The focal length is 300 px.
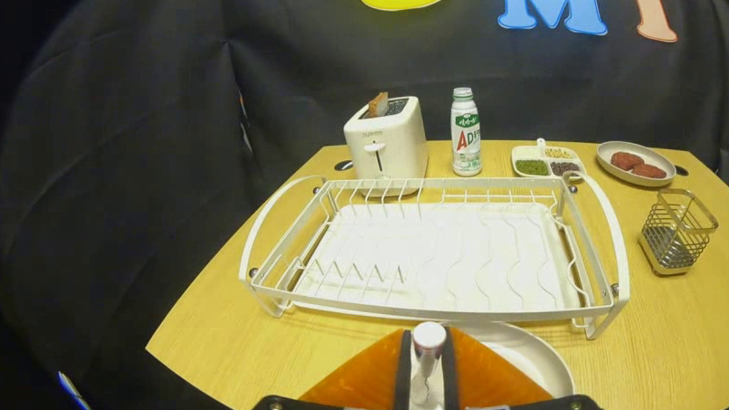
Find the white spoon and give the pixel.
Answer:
(427,350)

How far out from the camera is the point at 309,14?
0.720 meters

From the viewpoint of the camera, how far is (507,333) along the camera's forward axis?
0.226 m

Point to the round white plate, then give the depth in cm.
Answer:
[536,353], 20.1 cm

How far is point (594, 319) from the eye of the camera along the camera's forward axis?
0.680ft

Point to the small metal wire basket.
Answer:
[676, 231]

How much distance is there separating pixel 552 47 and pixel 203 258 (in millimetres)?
1301

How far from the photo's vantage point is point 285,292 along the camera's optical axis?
301 millimetres

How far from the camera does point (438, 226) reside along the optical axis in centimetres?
42.9

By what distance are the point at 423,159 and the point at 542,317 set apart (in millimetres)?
445

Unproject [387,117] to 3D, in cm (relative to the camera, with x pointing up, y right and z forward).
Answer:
(17.7, 3.5, 50.2)

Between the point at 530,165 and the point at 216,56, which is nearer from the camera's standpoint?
the point at 530,165

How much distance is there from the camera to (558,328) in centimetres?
22.4

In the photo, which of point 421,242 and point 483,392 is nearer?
point 483,392

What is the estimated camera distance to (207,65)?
77.4 cm

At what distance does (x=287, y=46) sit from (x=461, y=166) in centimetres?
70.7

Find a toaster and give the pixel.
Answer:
(386, 142)

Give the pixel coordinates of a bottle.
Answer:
(465, 134)

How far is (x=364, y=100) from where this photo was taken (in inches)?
33.27

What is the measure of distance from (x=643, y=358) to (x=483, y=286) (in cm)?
21.0

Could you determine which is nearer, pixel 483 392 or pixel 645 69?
pixel 483 392

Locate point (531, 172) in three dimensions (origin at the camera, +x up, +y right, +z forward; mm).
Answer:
(76, 316, 502)

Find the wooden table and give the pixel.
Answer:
(695, 340)
